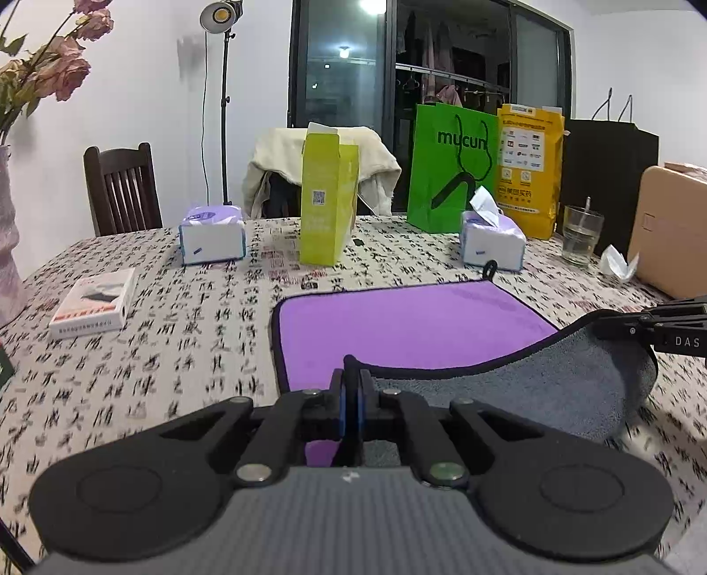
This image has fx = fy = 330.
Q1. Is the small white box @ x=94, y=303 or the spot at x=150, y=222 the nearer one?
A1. Closer: the small white box @ x=94, y=303

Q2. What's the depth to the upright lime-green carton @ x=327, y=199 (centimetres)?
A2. Approximately 42.9 cm.

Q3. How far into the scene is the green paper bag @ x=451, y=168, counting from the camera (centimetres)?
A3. 62.6 cm from the camera.

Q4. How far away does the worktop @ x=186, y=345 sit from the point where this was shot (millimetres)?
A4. Approximately 279 mm.

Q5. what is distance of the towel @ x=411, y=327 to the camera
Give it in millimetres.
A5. About 318 mm from the camera.

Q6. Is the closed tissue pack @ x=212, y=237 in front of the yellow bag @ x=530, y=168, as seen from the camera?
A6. yes

